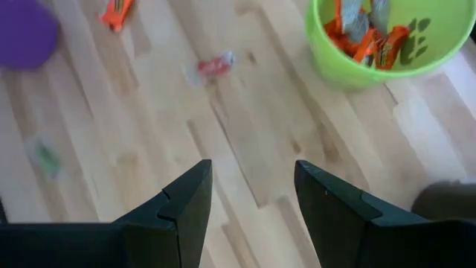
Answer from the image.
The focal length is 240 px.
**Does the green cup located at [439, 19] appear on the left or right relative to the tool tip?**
right

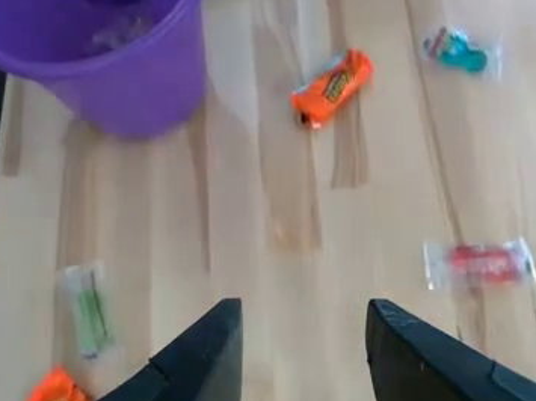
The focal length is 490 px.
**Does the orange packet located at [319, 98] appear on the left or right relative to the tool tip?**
right

